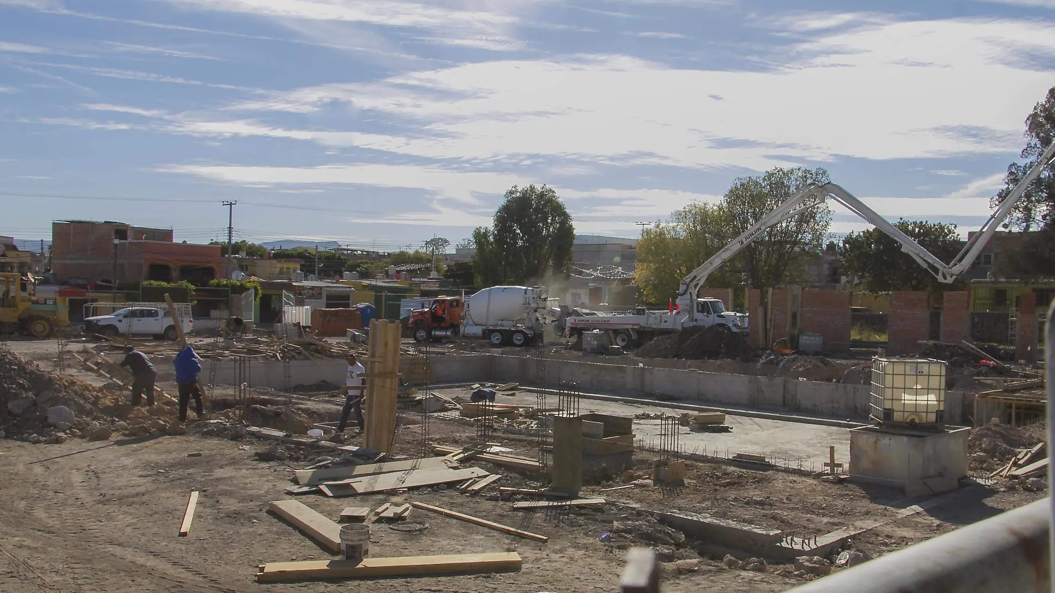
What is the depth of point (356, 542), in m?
7.742
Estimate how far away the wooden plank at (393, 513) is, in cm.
946.1
